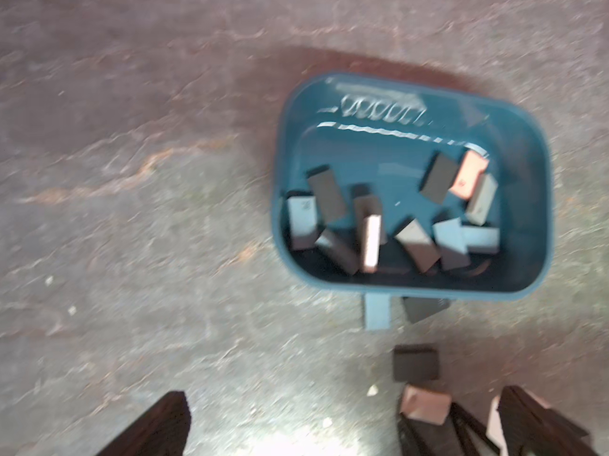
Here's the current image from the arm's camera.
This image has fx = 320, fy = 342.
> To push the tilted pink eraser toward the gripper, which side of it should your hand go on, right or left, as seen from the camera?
right
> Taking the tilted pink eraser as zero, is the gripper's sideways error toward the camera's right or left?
left
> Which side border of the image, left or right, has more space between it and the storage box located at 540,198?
left
